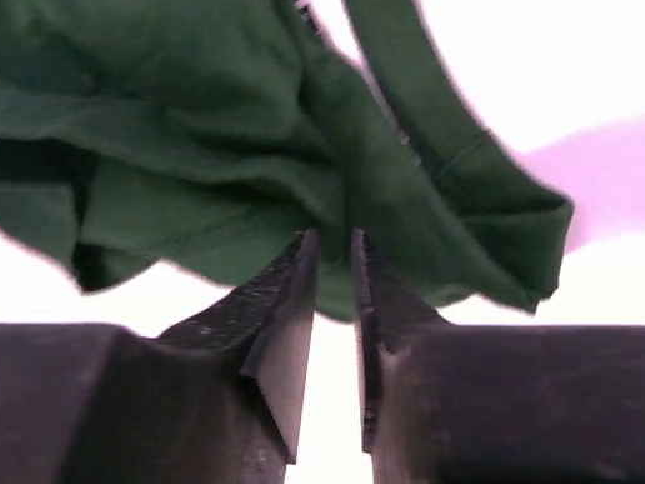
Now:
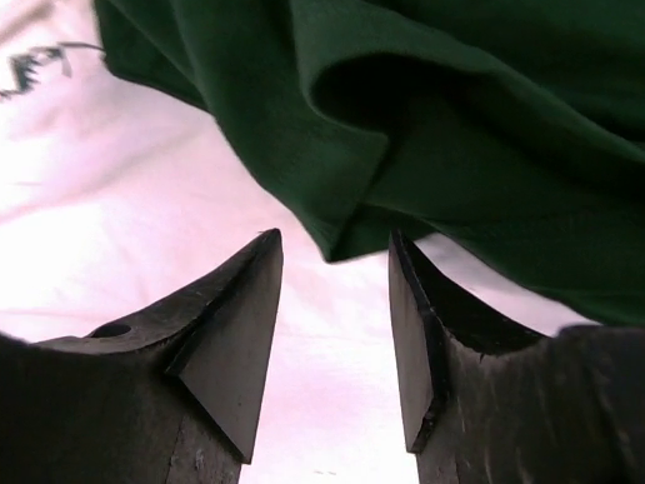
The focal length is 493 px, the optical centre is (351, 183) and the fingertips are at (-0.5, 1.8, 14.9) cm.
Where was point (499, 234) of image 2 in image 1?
[187, 247]
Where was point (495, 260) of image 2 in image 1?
[208, 270]
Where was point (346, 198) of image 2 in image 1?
[62, 241]
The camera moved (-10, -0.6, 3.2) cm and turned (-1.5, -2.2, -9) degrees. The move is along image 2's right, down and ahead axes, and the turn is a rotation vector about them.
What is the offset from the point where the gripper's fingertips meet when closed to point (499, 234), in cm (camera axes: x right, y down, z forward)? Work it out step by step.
Match in image 1: (187, 247)
Lens distortion: small
Corrected for the turn = (187, 247) rotated by (1.5, 2.2, 9) degrees = (201, 209)
Disparity in x = 201 − 499 = -298 px
Pixels from centre = 201 − 351 = -150 px
Depth = (focal length × move right − pixels from centre × move ahead) ÷ disparity = (493 × (-10) − (-150) × 3.2) ÷ (-298) = (-4930 − (-480)) ÷ (-298) = -4450 ÷ (-298) = 14.9 cm
Right of the camera = (x − centre x) × depth ÷ focal length = (499 − 351) × 14.9 ÷ 493 = 4.5 cm
Down from the camera = (y − centre y) × depth ÷ focal length = (234 − 183) × 14.9 ÷ 493 = 1.5 cm
From the fingertips = (right, down, depth) − fingertips = (4.5, 1.5, 14.9) − (-0.5, 1.8, 14.9) = (5.0, -0.3, 0.0) cm
Between the fingers? no
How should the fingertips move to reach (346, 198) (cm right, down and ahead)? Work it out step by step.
Match in image 1: (62, 241)
Lens distortion: small
Corrected for the turn = (62, 241) rotated by (1.5, 2.2, 9) degrees = (83, 184)
Disparity in x = 83 − 346 = -263 px
Pixels from centre = 83 − 351 = -268 px
Depth = (focal length × move right − pixels from centre × move ahead) ÷ disparity = (493 × (-10) − (-268) × 3.2) ÷ (-263) = (-4930 − (-857.6)) ÷ (-263) = -4072.4 ÷ (-263) = 15.5 cm
Right of the camera = (x − centre x) × depth ÷ focal length = (346 − 351) × 15.5 ÷ 493 = -0.2 cm
Down from the camera = (y − centre y) × depth ÷ focal length = (198 − 183) × 15.5 ÷ 493 = 0.5 cm
From the fingertips = (right, down, depth) − fingertips = (-0.2, 0.5, 15.5) − (-0.5, 1.8, 14.9) = (0.3, -1.3, 0.6) cm
Between the fingers? maybe
